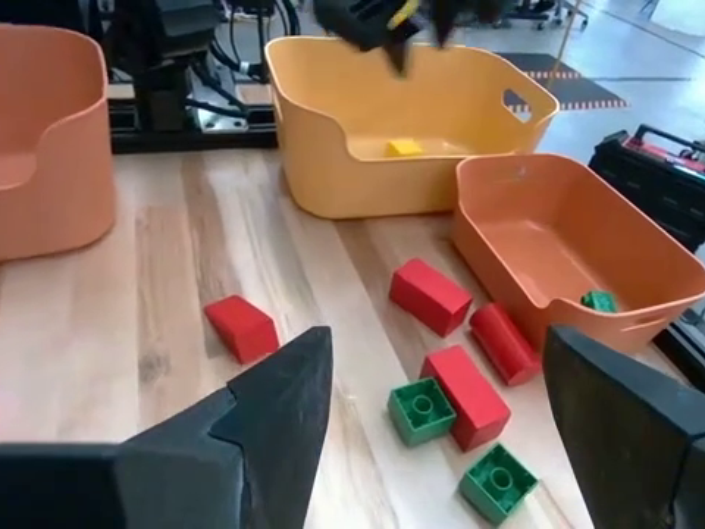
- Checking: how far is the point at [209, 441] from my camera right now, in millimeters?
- 62 mm
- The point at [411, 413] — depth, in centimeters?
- 30.1 cm
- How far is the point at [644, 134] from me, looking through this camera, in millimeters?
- 1878 mm
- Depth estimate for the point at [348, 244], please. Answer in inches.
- 17.7 in
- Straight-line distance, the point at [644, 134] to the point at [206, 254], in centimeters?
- 205.2 cm
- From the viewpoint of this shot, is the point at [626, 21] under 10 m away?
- yes
